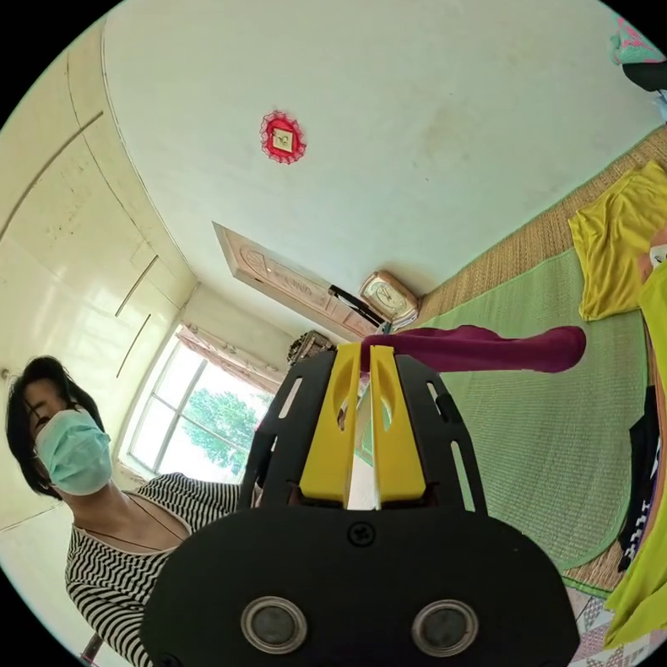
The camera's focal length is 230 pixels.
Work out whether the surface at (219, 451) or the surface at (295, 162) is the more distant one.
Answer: The surface at (219, 451)
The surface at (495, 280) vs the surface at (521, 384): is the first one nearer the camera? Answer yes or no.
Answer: No
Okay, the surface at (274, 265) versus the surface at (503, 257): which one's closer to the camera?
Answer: The surface at (503, 257)
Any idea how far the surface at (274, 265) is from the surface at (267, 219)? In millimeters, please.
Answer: ~731 millimetres
